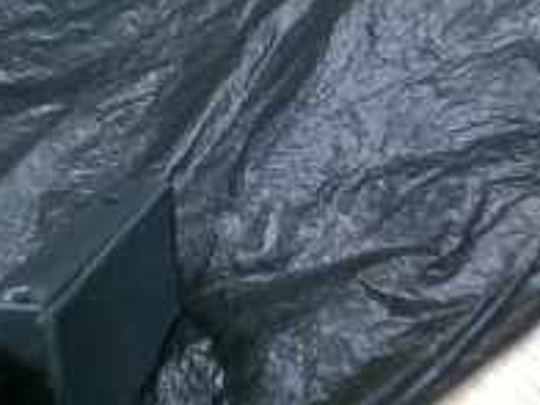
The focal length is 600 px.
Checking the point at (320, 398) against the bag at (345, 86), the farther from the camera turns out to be the bag at (345, 86).
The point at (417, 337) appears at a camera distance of 3.6 in.
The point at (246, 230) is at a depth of 4.0 in.
